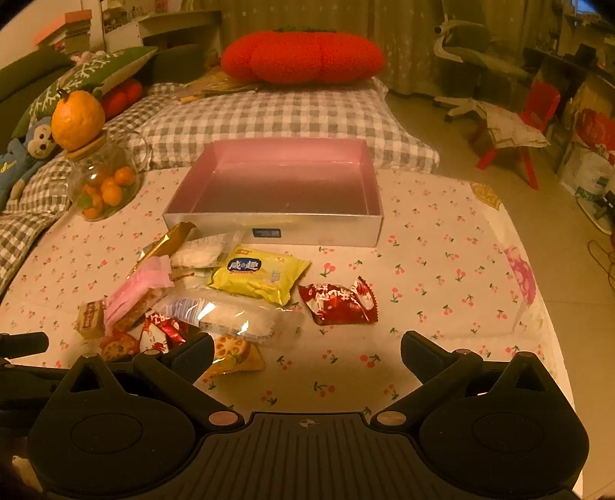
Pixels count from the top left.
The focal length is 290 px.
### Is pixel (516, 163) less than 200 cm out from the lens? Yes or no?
yes

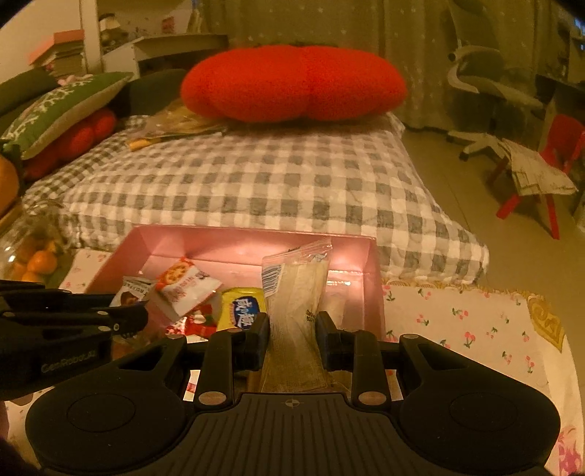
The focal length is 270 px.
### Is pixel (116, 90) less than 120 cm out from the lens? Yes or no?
yes

